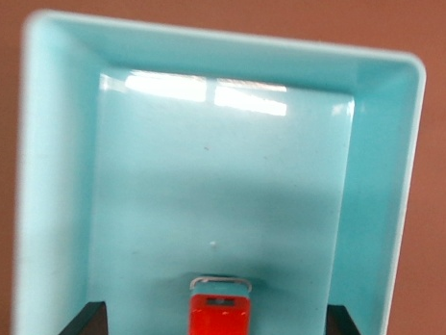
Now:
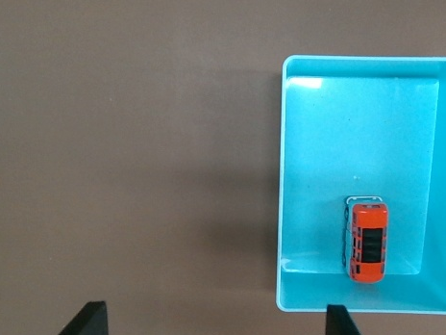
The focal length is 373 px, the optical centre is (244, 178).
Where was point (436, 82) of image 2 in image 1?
[351, 100]
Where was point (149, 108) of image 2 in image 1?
out of view
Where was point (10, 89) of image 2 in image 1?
out of view
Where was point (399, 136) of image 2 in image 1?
[287, 182]
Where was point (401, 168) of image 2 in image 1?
[288, 236]
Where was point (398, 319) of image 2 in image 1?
out of view
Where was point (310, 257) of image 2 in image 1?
out of view
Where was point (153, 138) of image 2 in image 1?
out of view
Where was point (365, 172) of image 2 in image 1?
[230, 237]
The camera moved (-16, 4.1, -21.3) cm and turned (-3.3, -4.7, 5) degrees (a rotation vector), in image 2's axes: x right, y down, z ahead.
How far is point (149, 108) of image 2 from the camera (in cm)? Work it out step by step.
Same point in image 1: out of view, so can't triangulate
Estimated depth ≈ 54.2 cm
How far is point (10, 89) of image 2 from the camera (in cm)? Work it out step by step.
Same point in image 1: out of view, so can't triangulate
Estimated depth ≈ 54.3 cm
